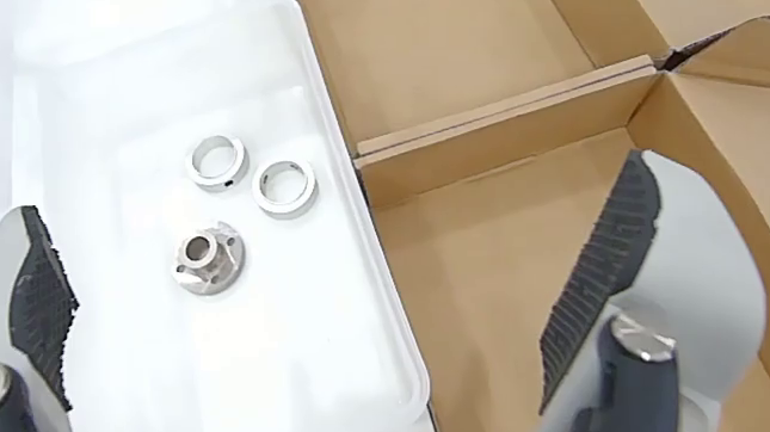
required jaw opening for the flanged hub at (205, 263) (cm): 5.4
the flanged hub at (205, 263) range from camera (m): 0.408
